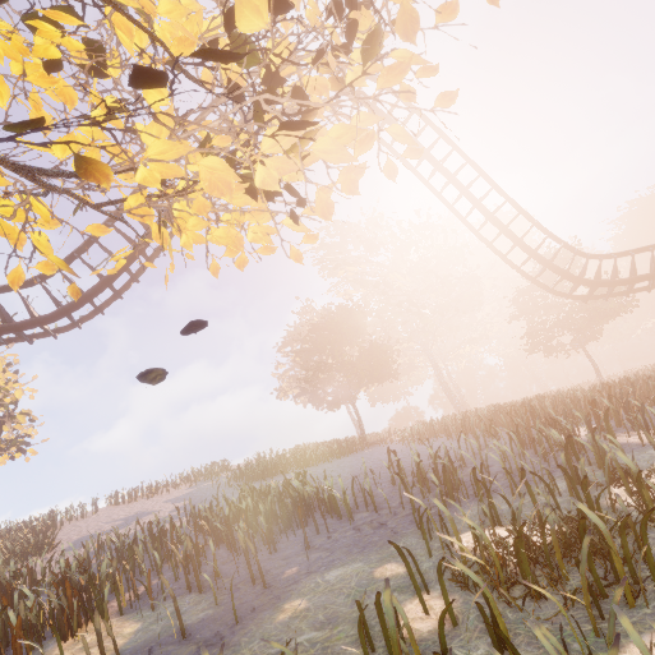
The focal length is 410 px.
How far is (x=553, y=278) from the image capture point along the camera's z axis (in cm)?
3012

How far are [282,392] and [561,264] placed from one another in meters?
30.2

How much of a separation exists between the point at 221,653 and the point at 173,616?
4973 mm

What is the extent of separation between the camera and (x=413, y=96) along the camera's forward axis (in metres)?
5.69

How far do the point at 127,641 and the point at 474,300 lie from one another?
39647 mm

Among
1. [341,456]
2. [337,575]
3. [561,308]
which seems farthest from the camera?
[561,308]

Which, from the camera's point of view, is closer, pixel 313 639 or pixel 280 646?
pixel 280 646

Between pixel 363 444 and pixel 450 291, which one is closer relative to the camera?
pixel 363 444

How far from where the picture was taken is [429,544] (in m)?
6.77

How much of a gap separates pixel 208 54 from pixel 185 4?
708cm

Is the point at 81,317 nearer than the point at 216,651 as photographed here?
No

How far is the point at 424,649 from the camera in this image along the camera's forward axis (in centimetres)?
409

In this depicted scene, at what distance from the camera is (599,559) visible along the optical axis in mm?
4638

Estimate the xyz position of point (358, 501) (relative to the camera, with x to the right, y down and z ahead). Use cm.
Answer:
(90, 498, 1134)

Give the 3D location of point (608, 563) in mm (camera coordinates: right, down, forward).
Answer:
(3405, 2865, 4578)

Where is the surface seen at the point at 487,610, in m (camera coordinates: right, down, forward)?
(1.84, 3.27, 4.41)

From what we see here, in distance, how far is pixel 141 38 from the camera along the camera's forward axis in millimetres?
7443

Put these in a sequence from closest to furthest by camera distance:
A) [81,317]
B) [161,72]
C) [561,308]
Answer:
[161,72] < [81,317] < [561,308]

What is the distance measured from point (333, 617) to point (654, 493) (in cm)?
508

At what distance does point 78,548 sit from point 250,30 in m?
20.9

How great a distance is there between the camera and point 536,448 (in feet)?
37.0

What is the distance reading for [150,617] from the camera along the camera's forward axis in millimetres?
7519

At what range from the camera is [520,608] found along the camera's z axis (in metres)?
4.16
